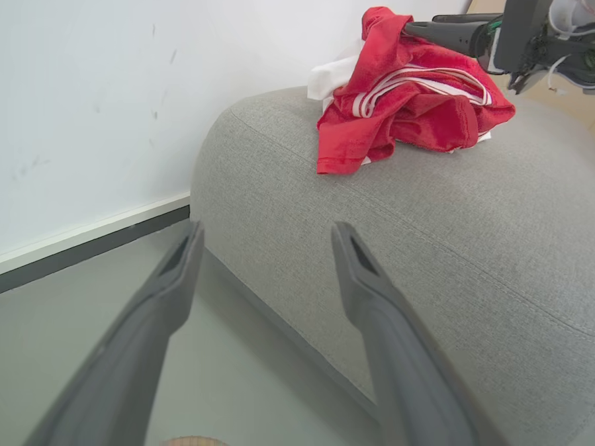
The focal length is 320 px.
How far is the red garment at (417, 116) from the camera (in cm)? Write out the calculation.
Actual size ≈ 16.5 cm
Edge pixels: (344, 86), (476, 141)
Size in pixels = √((476 - 344)² + (141 - 86)²) = 143 px
Depth = focal length · actual size / size in pixels = 320 · 16.5 / 143 = 36.9 cm
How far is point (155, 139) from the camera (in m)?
0.54
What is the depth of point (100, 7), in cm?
38.1
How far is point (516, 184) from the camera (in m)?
0.37
